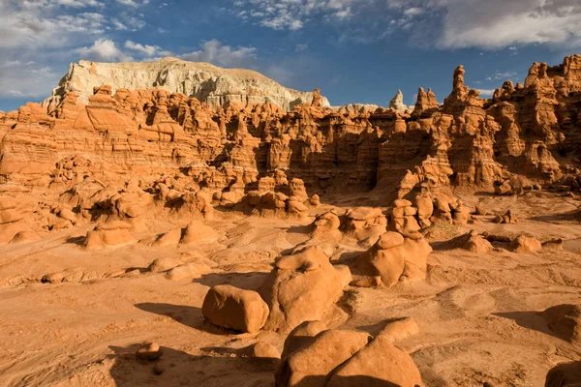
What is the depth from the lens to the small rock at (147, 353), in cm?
437.1
